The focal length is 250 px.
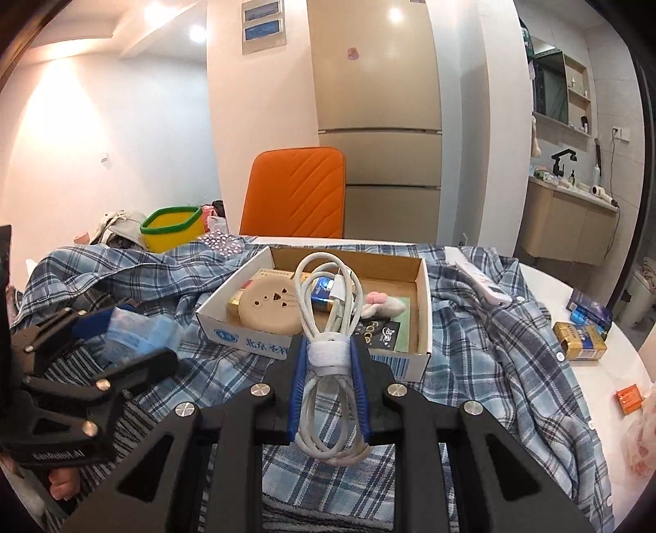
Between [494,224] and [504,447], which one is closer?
[504,447]

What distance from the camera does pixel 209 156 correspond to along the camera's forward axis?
2.938 metres

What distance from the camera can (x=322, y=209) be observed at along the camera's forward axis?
0.641 meters

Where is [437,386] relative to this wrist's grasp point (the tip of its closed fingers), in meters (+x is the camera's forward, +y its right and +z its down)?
(0.073, 0.101, 0.066)

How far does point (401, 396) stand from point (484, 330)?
24.3cm

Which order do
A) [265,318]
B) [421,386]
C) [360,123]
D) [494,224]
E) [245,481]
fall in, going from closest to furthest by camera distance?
[245,481], [421,386], [265,318], [360,123], [494,224]

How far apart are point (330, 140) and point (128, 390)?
107.5 cm

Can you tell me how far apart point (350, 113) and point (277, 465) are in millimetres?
1092

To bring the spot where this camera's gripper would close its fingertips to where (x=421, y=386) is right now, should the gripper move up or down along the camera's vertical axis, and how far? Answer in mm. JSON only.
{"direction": "down", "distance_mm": 64}

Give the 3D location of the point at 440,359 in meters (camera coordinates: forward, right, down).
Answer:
(0.223, 0.111, 0.082)

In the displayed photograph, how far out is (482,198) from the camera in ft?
3.341

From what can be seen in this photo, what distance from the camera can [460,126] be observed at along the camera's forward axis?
117.7 centimetres

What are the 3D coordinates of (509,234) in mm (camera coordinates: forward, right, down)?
(1029, 922, -216)

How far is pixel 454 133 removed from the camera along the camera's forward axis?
1213 millimetres

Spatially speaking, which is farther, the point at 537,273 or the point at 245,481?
the point at 537,273

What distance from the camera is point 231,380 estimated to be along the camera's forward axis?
0.220 m

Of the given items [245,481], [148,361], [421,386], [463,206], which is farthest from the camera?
[463,206]

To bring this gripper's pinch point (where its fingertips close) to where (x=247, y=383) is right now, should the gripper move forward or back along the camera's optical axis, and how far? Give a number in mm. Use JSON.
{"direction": "forward", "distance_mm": 94}

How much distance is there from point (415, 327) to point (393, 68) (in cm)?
101.1

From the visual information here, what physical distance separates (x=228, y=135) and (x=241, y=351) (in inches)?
68.70

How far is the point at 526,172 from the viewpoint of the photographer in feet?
2.772

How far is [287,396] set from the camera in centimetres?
7.5

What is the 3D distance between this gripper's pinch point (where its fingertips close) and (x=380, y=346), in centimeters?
10.4

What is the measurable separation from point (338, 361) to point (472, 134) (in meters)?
1.453

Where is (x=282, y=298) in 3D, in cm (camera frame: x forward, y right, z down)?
(28.4, -5.2, 2.5)

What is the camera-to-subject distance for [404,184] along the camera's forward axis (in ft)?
3.226

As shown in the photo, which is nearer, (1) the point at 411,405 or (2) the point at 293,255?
(1) the point at 411,405
